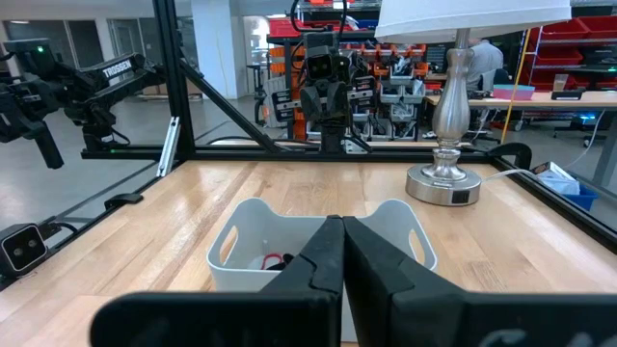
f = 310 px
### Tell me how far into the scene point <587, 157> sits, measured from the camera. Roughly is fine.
~2.46m

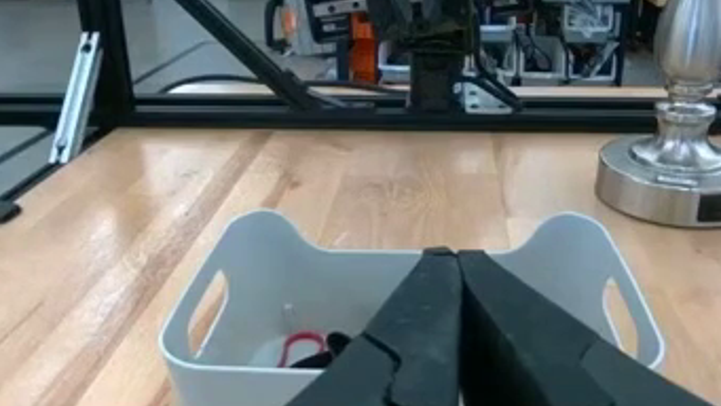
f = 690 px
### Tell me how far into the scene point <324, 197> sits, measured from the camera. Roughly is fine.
~0.55m

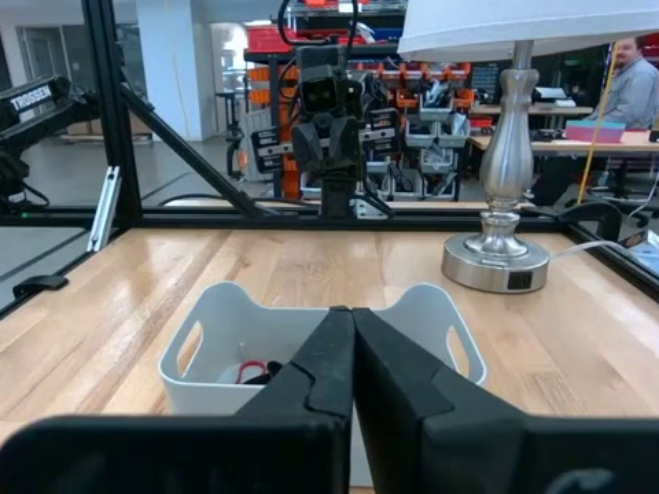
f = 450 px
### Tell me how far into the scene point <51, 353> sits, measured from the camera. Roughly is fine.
~0.38m

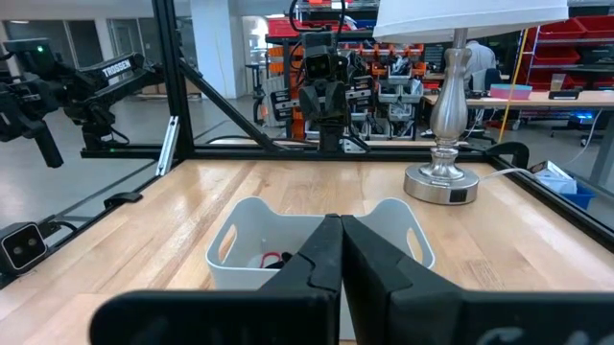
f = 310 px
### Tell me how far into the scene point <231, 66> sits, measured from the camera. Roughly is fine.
~4.30m

